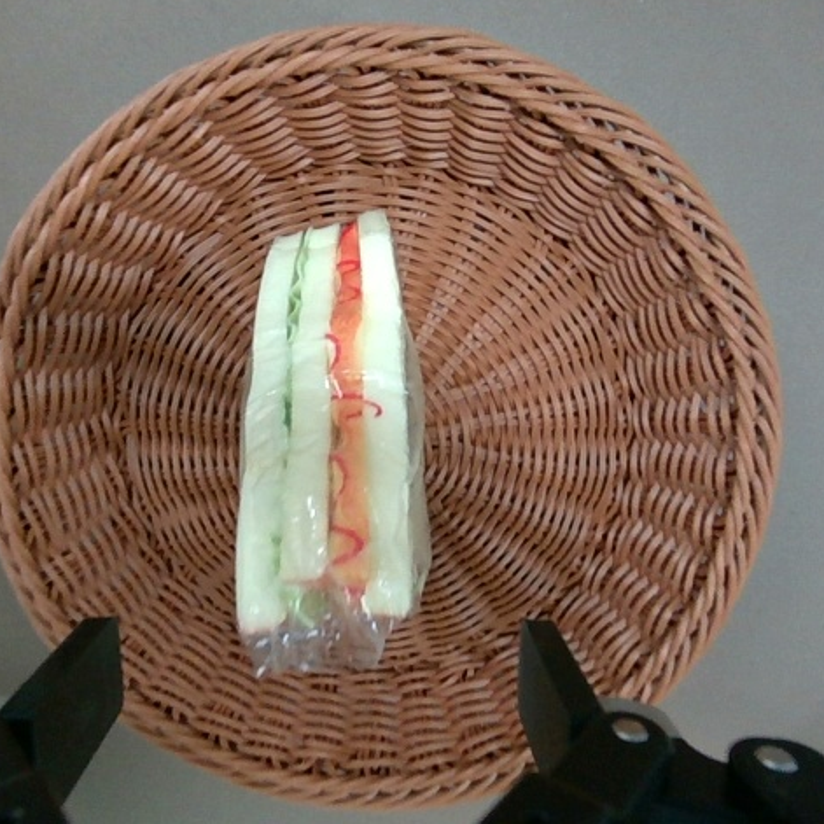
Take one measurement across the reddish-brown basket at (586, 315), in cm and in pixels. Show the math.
True size: about 29.0 cm
Opposite edges: (30, 613), (715, 211)
Apparent size = sqrt((715 - 30)^2 + (613 - 211)^2) = 794 px
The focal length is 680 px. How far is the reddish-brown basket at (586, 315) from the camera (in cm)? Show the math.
Depth = focal length * true size / apparent size = 680 * 29.0 / 794 = 24.8 cm
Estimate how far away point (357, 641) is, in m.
0.179
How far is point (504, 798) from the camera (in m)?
0.083
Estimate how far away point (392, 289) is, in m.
0.227
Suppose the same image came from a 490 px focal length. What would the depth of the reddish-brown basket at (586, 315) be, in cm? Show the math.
Depth = focal length * true size / apparent size = 490 * 29.0 / 794 = 17.9 cm
